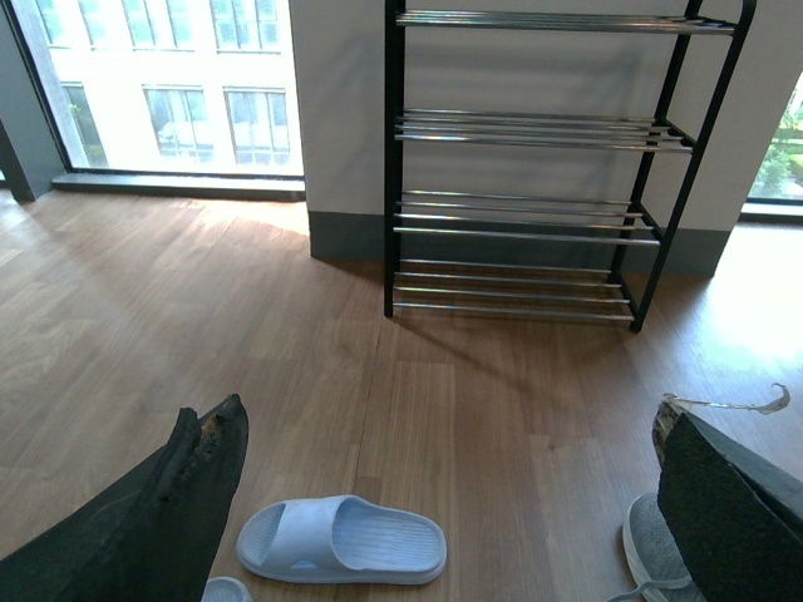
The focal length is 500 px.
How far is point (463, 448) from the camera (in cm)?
73.4
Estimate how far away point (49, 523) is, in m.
0.62
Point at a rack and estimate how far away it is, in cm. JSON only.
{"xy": [430, 285], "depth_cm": 112.7}
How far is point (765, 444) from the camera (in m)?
0.74
